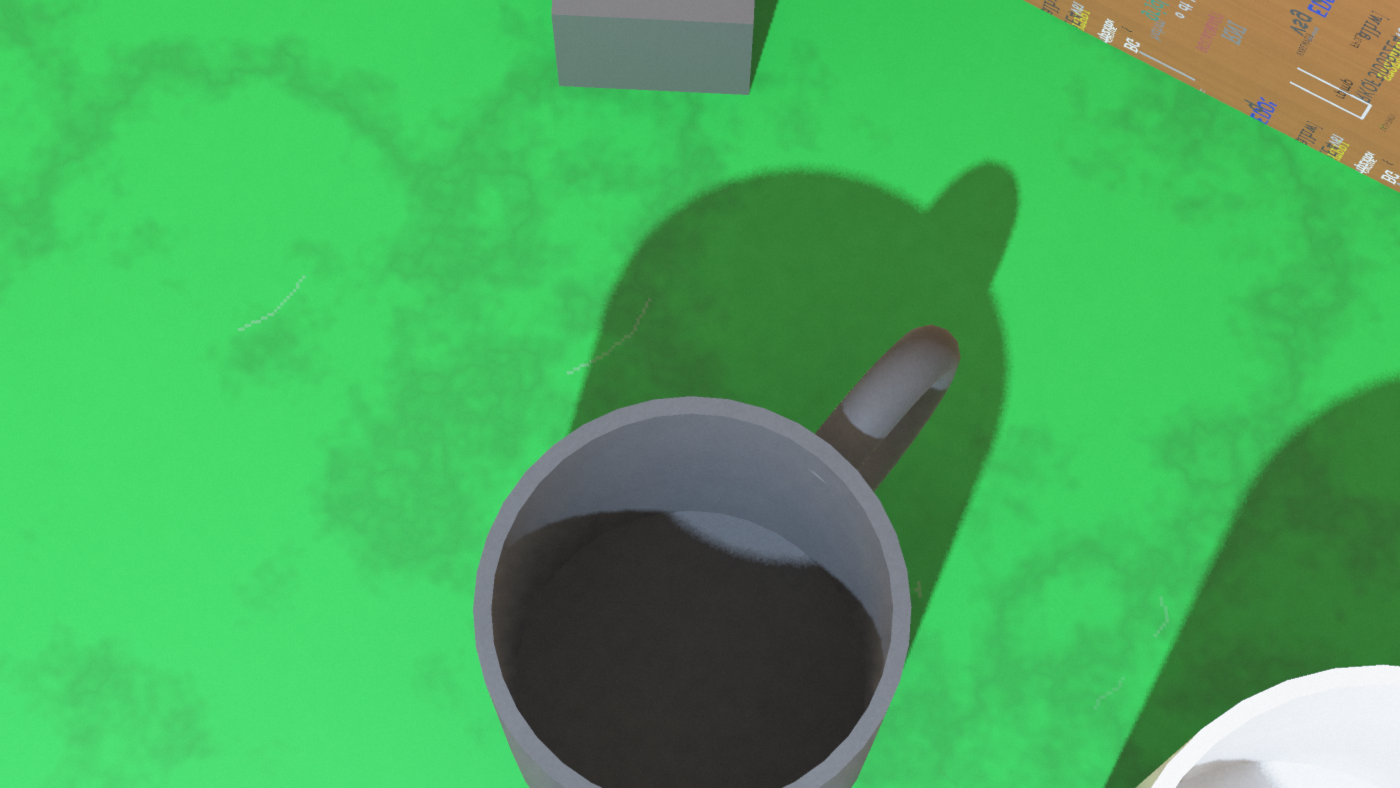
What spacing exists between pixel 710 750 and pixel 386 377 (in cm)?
9.7

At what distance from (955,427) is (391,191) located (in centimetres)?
12.0

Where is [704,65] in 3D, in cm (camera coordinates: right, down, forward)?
(0.1, -6.4, 58.7)

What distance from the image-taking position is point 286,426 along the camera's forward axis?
1.915 feet

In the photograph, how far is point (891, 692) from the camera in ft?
1.614

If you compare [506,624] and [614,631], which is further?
[614,631]

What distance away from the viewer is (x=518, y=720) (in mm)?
490

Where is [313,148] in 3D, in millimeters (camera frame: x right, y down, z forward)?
(-77, -49, 598)

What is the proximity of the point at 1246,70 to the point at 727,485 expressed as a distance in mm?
131

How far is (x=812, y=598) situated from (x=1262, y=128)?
132 mm

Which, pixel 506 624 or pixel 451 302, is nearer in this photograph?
pixel 506 624

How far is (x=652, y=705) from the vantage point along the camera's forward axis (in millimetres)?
566

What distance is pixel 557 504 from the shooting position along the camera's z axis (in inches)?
20.69

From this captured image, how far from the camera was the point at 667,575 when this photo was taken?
57.3cm

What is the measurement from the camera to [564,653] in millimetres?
569

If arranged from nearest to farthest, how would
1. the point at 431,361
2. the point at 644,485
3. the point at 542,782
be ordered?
the point at 542,782 → the point at 644,485 → the point at 431,361

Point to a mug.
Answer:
(707, 589)

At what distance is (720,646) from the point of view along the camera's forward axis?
0.569 meters
